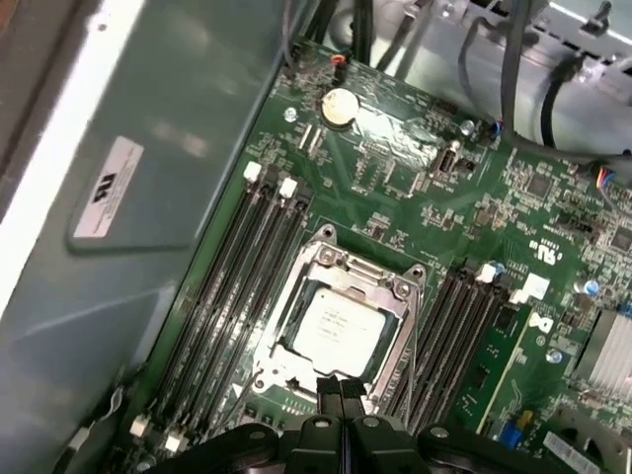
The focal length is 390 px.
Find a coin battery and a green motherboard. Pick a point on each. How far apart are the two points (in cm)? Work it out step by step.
Coin battery: pixel (341, 108), depth ≈ 21.5 cm
Green motherboard: pixel (395, 189), depth ≈ 22.2 cm
Offset across the image ≈ 5.4 cm
Depth offset = 22.2 - 21.5 = 0.7 cm
Distance = sqrt(offset across the image^2 + depth offset^2) = sqrt(5.4^2 + 0.7^2) = 5.4 cm
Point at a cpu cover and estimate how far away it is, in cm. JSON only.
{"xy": [370, 270], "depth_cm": 21.6}
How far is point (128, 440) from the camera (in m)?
0.220
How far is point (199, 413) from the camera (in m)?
0.218
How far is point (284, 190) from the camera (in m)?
0.203
